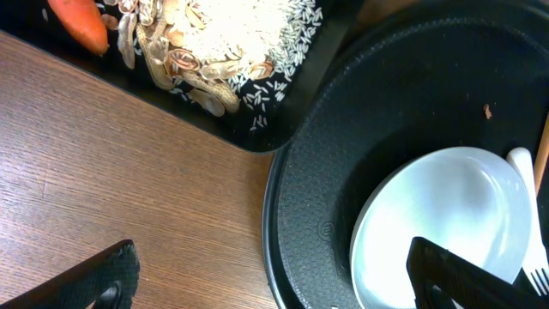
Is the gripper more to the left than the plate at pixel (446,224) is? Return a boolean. True
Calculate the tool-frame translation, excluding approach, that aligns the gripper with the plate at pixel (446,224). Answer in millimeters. 167 mm right and 106 mm down.
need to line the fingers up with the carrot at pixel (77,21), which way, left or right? Left.
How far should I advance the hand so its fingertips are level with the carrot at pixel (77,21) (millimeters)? 110 mm.
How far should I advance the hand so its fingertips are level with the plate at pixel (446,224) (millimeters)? 142 mm.
